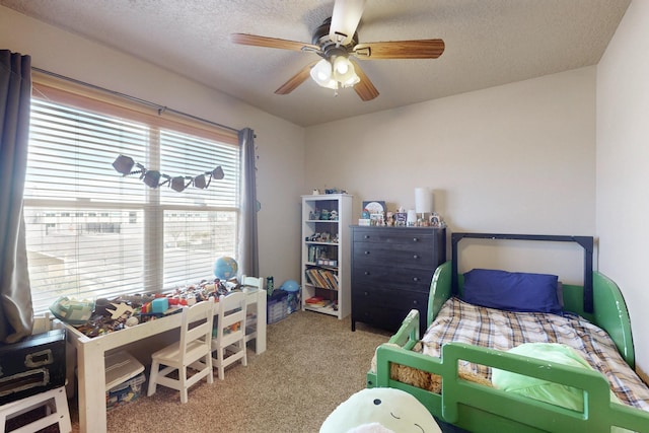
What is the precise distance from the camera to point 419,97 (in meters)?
2.87

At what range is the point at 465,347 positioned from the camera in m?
1.04

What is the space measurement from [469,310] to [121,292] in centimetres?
275

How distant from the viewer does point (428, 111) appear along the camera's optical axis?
2953 mm

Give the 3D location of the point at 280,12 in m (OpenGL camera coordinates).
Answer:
(-0.27, 1.24, -1.66)

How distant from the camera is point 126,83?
2.11 meters

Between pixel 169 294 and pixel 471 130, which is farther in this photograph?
pixel 471 130

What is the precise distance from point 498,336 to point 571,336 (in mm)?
447

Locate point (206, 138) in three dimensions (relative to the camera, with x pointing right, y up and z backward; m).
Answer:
(-1.14, 0.76, -2.64)

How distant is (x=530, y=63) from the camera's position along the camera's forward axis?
2.20m

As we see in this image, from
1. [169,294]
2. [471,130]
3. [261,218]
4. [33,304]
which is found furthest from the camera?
[261,218]

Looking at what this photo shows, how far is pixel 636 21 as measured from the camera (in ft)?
4.87

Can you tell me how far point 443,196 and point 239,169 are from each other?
2.19 meters

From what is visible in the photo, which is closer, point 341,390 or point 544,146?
point 341,390

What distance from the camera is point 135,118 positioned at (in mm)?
2158

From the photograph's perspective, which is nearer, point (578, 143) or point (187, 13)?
point (187, 13)

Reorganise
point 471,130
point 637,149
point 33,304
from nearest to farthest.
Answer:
point 637,149 → point 33,304 → point 471,130

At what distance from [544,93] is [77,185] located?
378 centimetres

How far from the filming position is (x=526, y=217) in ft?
8.19

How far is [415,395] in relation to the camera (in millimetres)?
1150

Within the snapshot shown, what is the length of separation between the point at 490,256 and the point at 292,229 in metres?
2.32

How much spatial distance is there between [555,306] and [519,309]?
25cm

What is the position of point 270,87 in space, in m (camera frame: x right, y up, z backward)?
(-0.53, 1.25, -2.64)
